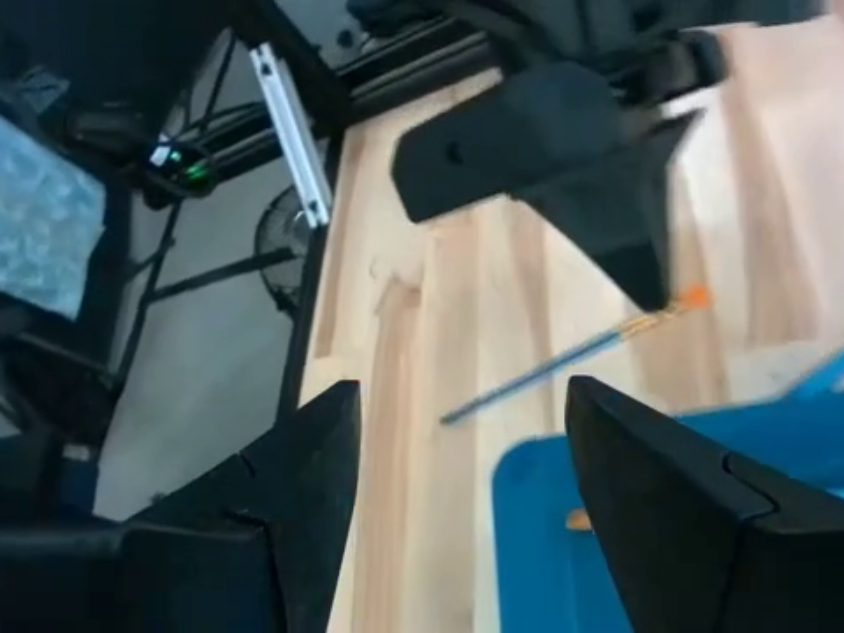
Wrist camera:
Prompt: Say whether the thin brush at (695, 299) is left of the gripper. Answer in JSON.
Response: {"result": false}

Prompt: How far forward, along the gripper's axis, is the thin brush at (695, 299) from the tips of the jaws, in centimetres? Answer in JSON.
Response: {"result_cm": 18.9}

